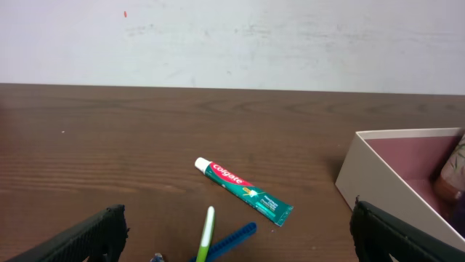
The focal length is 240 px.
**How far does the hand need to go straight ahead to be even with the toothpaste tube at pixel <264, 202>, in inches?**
5.9 in

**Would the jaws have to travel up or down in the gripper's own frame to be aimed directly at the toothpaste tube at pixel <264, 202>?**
Down

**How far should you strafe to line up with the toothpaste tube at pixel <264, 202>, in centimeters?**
Right 3.7 cm

